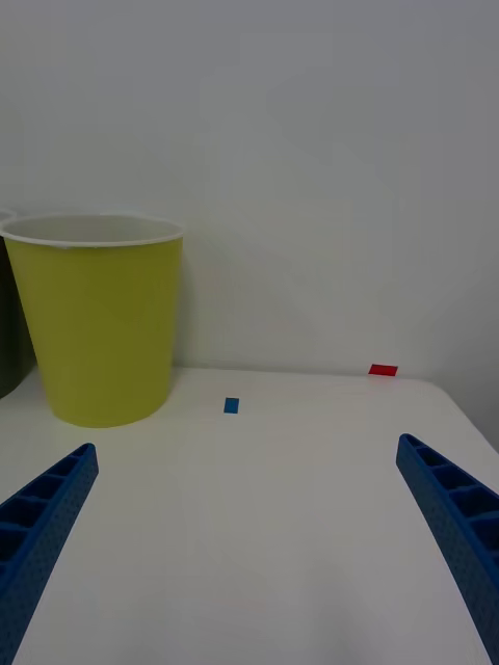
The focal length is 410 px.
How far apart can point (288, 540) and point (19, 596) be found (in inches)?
11.43

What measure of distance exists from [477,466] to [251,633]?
0.295 m

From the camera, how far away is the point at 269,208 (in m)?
0.540

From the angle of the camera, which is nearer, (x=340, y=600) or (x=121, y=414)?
(x=340, y=600)

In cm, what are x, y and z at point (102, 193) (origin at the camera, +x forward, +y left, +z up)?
(56.3, 19.8, 19.7)

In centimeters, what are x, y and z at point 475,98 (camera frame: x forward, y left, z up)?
(45.5, -26.0, 26.8)

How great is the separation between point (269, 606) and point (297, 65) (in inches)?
21.25

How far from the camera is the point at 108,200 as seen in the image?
22.24 inches

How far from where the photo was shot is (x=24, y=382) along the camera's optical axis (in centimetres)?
60.4

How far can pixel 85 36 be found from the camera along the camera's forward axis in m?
0.484

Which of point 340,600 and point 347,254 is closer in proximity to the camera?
point 340,600

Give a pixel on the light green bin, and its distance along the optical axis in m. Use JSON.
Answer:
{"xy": [102, 321], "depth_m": 0.445}

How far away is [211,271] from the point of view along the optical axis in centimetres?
58.8

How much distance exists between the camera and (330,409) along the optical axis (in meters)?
0.539

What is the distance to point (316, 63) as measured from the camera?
0.462m

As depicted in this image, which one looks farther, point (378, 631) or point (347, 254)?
point (347, 254)

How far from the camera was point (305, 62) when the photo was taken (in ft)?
1.519

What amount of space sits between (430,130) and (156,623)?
563mm
